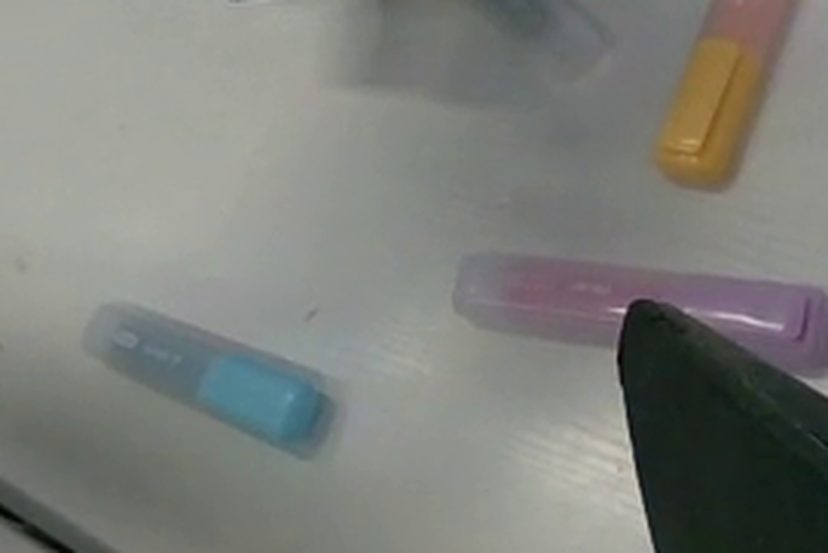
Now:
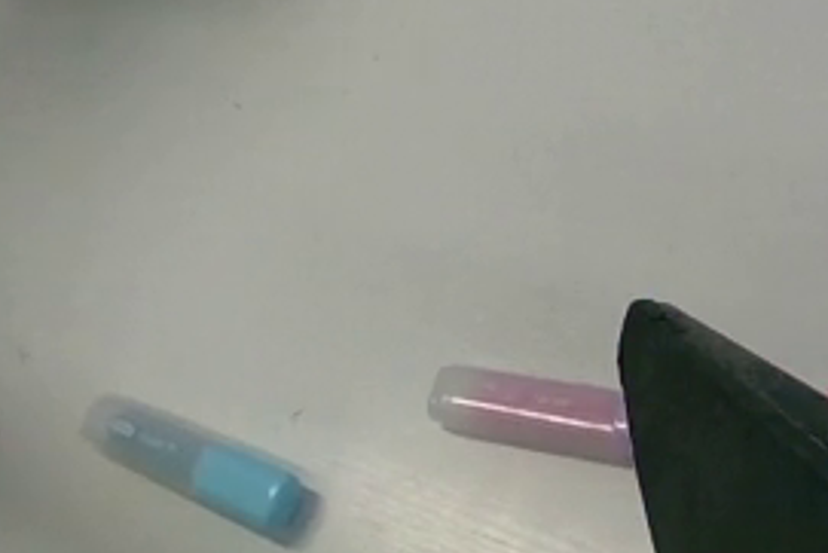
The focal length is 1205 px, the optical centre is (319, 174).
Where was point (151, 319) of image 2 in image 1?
[153, 219]
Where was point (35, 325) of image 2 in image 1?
[33, 233]
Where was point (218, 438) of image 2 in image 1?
[229, 345]
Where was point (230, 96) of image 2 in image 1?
out of view
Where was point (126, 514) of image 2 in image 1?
[137, 431]
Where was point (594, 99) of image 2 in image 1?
out of view
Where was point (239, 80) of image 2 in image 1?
out of view
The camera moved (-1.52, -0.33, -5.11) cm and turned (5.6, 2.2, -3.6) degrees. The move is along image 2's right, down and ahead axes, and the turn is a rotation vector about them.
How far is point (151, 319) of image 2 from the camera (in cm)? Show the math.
In image 1: (153, 219)
Lens distortion: small
Corrected for the turn = (153, 219) rotated by (-5.6, -2.2, 3.6) degrees = (98, 326)
Disparity in x = 98 - 151 = -53 px
Pixels from centre = 98 - 319 = -221 px
Depth = (focal length * move right - pixels from centre * move ahead) / disparity = (1205 * (-1.52) - (-221) * (-5.11)) / (-53) = (-1831.6 - 1129.31) / (-53) = -2960.91 / (-53) = 55.9 cm
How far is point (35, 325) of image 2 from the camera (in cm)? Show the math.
In image 1: (33, 233)
Lens distortion: small
Corrected for the turn = (33, 233) rotated by (-5.6, -2.2, 3.6) degrees = (-26, 333)
Disparity in x = -26 - 35 = -61 px
Pixels from centre = -26 - 319 = -345 px
Depth = (focal length * move right - pixels from centre * move ahead) / disparity = (1205 * (-1.52) - (-345) * (-5.11)) / (-61) = (-1831.6 - 1762.95) / (-61) = -3594.55 / (-61) = 58.9 cm
